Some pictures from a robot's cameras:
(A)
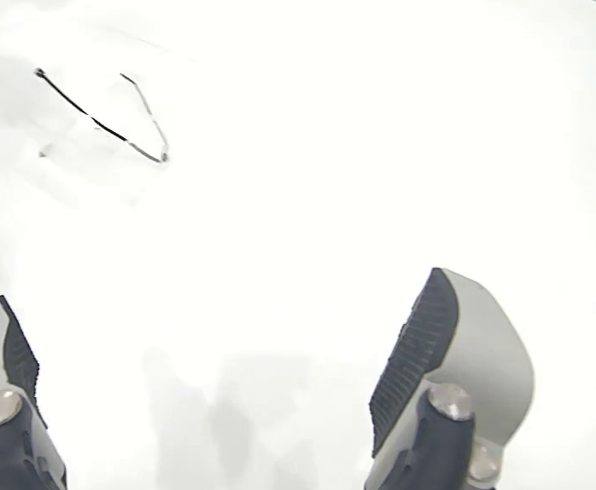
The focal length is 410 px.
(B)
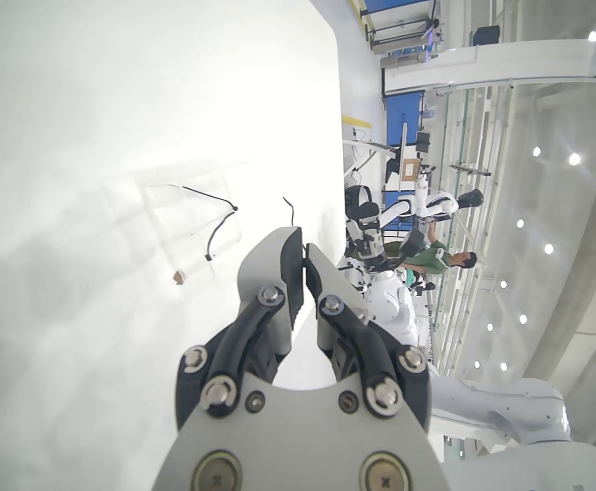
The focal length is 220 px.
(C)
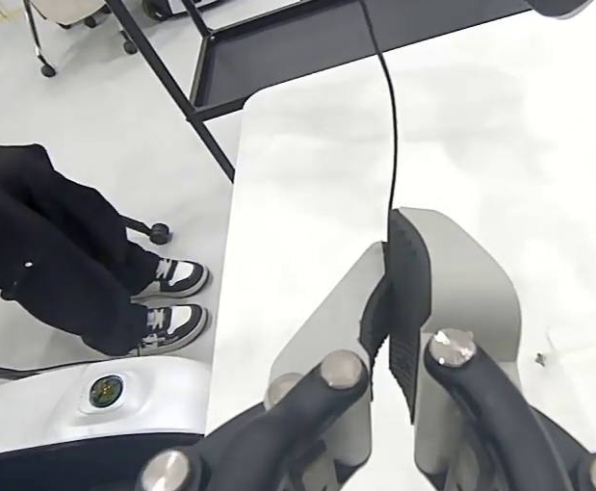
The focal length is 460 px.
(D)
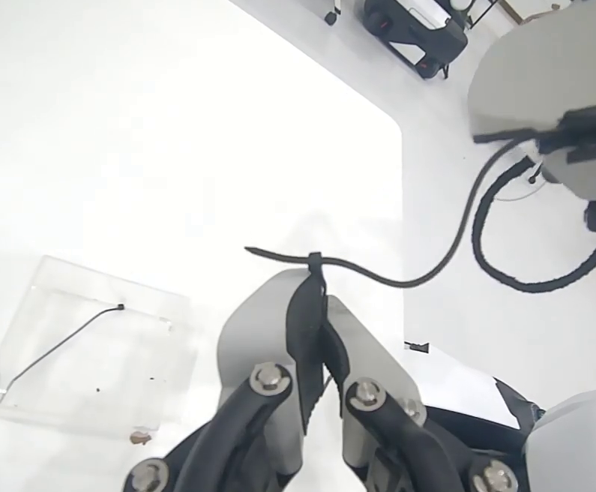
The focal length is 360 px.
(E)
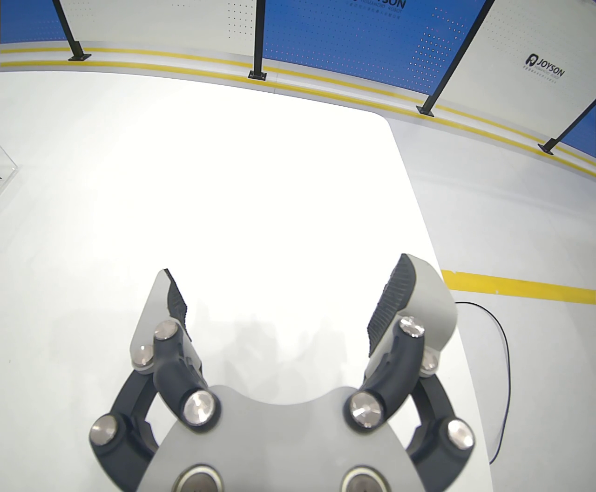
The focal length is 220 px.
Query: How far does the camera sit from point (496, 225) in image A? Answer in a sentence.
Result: Its depth is about 26.0 cm.
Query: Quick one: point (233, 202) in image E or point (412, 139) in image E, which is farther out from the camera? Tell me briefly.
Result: Looks like point (412, 139) in image E.
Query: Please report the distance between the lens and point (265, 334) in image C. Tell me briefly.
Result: Maybe 37.5 cm.
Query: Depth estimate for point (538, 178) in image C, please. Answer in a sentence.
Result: That's 35.4 cm.
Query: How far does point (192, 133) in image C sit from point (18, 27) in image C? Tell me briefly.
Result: Looks like 203.9 cm.
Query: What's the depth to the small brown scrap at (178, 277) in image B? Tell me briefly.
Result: Around 19.6 cm.
